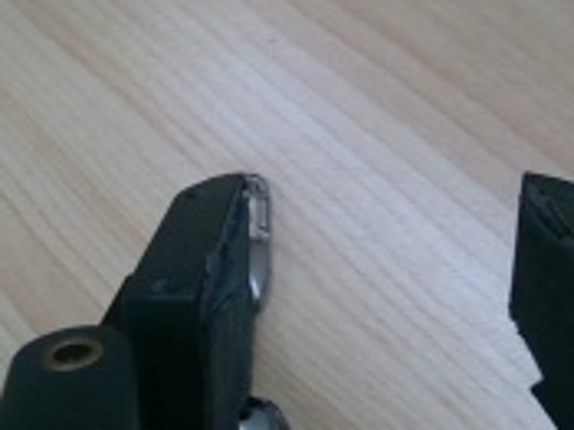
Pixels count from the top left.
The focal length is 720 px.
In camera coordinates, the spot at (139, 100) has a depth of 23.3cm.
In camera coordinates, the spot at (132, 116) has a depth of 23.2cm.
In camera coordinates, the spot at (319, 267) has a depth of 20.4cm.
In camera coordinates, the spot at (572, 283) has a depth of 8.2cm.
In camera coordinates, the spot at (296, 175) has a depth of 21.6cm.
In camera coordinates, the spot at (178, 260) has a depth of 8.0cm.
